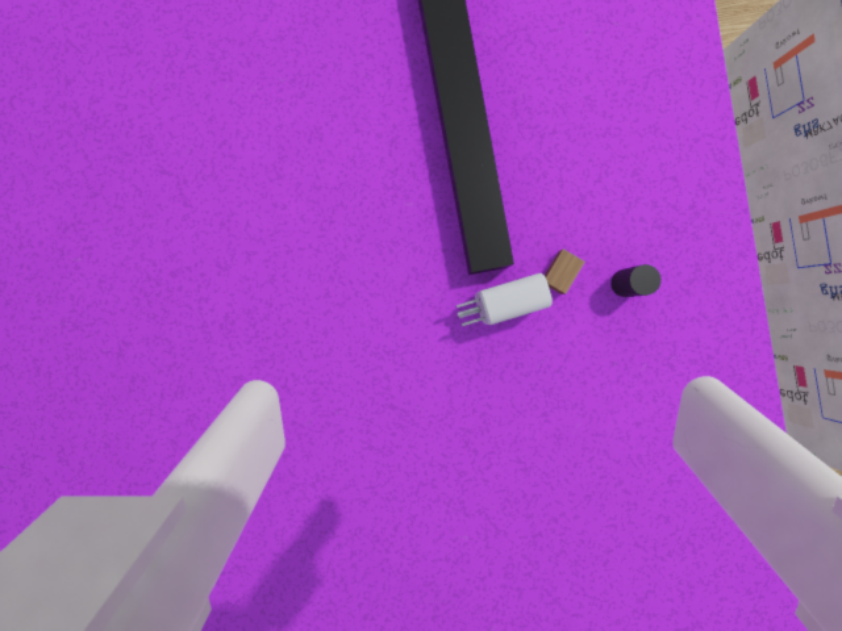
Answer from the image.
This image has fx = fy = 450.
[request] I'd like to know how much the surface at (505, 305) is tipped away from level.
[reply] 2 degrees
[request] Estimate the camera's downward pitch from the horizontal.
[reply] 90 degrees
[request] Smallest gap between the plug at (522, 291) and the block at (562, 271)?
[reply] 0.2 inches
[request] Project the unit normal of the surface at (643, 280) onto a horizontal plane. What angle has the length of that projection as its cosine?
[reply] 90 degrees
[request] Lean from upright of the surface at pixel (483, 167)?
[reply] 90 degrees
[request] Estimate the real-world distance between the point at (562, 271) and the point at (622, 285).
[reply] 1.6 inches
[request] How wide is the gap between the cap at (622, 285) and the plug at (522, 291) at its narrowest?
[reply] 2.1 inches
